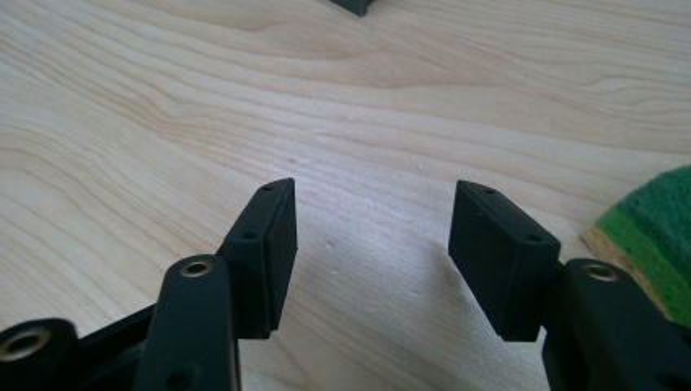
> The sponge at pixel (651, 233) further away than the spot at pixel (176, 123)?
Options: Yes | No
No
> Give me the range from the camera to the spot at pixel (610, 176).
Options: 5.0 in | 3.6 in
5.0 in
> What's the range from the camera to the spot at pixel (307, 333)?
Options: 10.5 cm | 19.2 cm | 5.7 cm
10.5 cm
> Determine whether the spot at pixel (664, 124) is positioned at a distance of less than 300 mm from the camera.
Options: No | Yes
Yes
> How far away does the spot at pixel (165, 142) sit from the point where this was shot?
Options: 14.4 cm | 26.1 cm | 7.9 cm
14.4 cm
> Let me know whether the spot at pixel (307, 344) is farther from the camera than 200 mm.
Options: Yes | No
No
